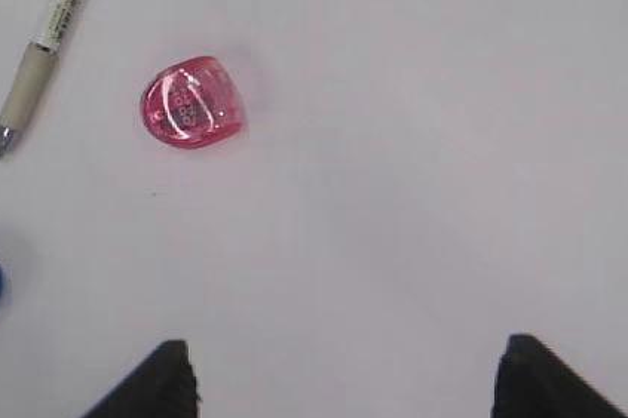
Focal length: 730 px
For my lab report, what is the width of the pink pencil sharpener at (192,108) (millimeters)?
43 millimeters
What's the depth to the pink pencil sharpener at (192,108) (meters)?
0.318 meters
